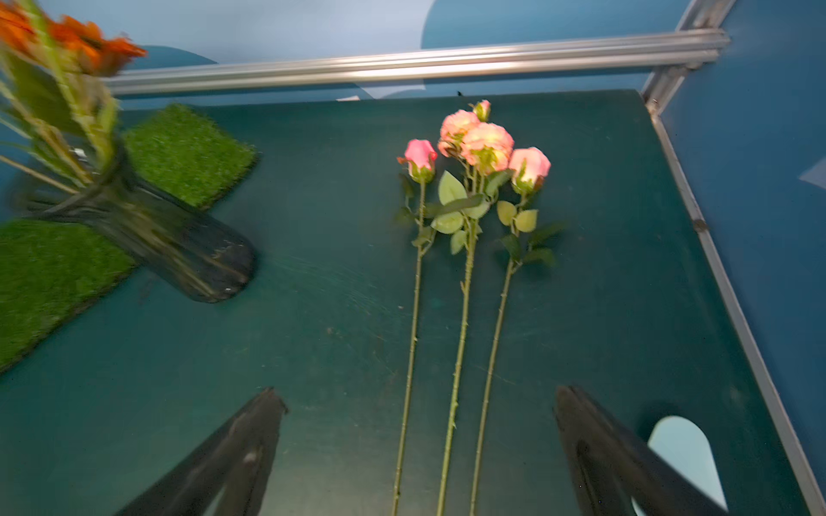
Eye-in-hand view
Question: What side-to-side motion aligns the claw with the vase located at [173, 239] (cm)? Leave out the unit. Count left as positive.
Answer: +28.1

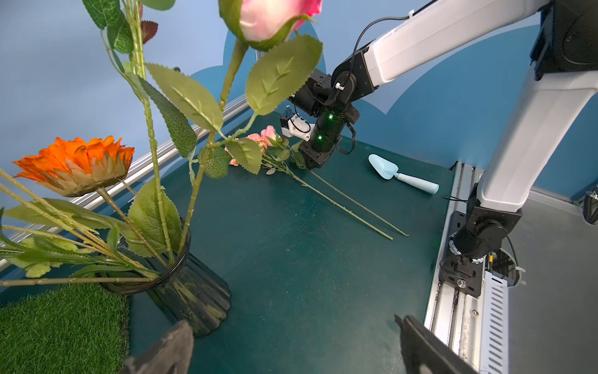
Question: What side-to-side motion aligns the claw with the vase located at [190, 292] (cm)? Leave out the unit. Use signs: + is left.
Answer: +14.0

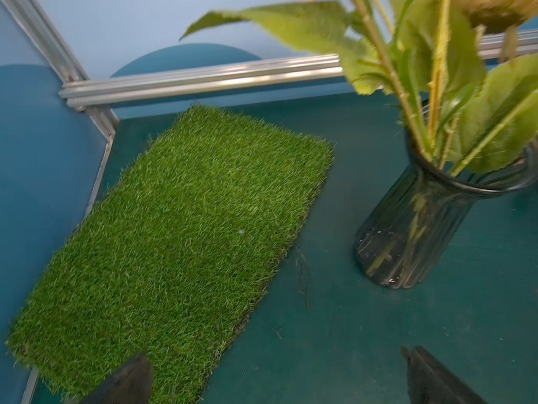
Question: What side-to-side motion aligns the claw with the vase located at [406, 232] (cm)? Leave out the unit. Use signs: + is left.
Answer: -13.2

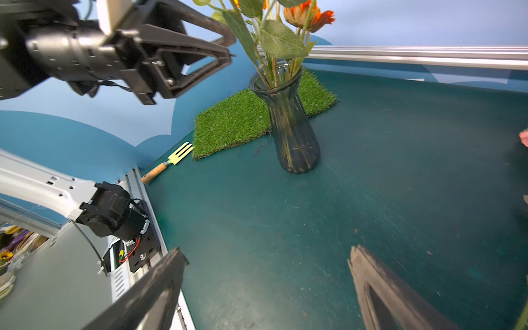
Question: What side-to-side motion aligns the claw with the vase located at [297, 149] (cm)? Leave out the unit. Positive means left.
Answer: -7.1

